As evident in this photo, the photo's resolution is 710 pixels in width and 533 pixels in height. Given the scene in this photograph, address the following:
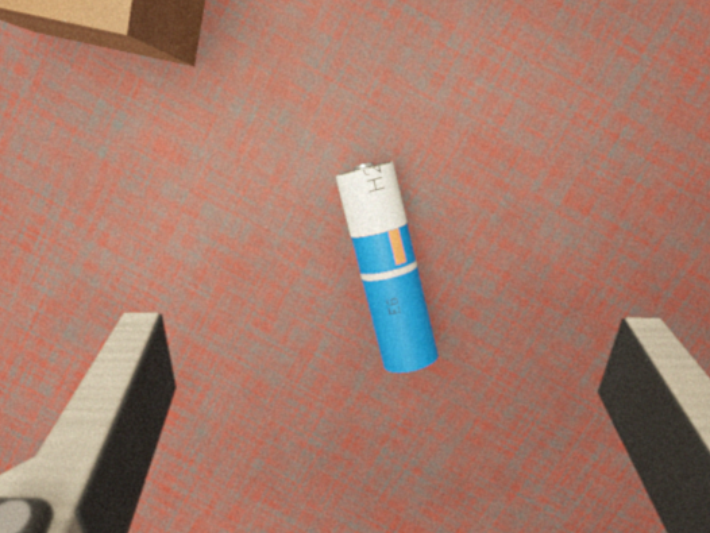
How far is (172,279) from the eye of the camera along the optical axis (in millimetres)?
201

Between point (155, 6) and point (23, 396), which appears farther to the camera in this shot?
point (23, 396)

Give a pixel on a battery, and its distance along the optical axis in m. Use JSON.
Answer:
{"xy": [388, 266], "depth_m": 0.180}

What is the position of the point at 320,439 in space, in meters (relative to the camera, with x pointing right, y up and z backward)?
(-0.012, -0.062, -0.211)

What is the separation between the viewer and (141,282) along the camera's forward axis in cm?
20.2

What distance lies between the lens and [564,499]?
213mm

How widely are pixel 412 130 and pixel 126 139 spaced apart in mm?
94

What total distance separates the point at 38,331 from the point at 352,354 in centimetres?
11.2

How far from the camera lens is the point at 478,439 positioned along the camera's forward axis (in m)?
0.209

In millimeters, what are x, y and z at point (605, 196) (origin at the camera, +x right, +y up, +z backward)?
(80, 23, -192)

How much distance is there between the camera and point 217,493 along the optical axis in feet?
0.710

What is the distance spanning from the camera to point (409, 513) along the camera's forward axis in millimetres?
216

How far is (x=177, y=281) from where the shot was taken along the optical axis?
0.201 metres

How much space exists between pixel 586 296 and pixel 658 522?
87 millimetres

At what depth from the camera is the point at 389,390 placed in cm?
20.7

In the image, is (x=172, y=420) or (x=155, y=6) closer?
(x=155, y=6)

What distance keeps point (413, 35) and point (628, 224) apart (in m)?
0.092
